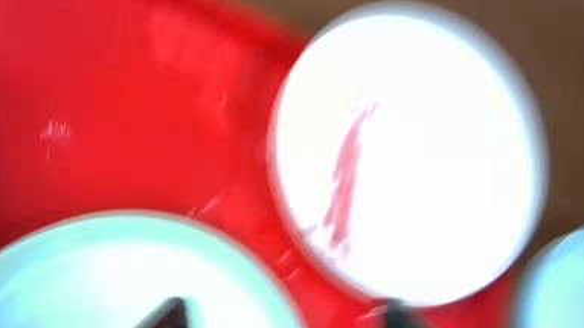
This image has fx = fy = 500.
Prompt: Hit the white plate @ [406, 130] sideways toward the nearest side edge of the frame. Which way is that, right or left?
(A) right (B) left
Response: A

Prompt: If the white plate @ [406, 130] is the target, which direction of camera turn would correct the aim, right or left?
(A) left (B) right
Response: B

